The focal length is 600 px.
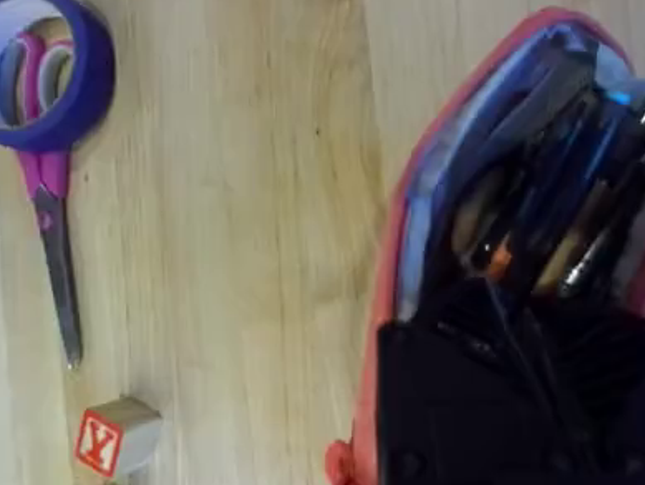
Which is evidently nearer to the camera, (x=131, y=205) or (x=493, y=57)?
(x=493, y=57)

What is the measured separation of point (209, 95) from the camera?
0.350 meters

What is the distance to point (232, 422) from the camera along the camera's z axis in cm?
33.2

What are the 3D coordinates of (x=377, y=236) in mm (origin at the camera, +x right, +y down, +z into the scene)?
(27, -3, 298)

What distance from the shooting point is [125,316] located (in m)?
0.370

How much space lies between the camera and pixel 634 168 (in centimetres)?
19.9

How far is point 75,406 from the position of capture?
0.385 m

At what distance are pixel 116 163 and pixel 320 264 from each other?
0.152 metres

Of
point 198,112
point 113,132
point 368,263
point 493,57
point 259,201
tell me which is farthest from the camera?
point 113,132

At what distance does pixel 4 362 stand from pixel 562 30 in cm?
39.3

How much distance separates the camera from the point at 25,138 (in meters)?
0.366

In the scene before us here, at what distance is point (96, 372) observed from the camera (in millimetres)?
378

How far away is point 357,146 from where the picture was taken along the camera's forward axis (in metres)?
0.306

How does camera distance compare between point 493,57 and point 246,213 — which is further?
point 246,213

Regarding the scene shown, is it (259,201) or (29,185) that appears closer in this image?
(259,201)

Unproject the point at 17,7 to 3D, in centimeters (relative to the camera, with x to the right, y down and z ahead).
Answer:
(-18.2, -14.1, 38.3)

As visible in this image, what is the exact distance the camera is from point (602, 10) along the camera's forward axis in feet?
0.844

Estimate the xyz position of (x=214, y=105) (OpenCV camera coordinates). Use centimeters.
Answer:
(-6.0, -7.7, 34.8)

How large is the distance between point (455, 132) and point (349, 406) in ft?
0.529

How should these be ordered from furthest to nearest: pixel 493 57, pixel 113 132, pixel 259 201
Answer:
pixel 113 132, pixel 259 201, pixel 493 57

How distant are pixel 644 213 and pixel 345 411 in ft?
0.561

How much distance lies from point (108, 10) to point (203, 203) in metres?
0.142

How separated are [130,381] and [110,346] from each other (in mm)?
26
